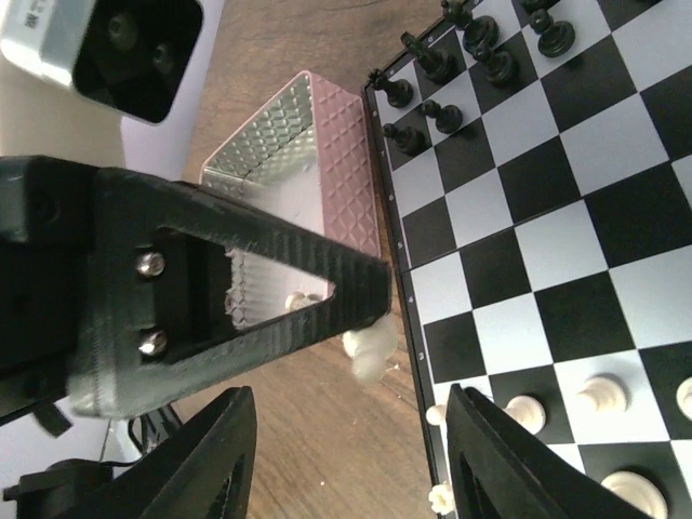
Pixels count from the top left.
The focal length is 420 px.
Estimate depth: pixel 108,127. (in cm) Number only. 13.1
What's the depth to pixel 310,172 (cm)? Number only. 35.2
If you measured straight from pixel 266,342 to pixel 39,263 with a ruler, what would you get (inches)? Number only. 2.3
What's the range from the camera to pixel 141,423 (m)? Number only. 0.522
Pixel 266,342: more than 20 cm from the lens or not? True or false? False.
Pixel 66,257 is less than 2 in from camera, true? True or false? False.
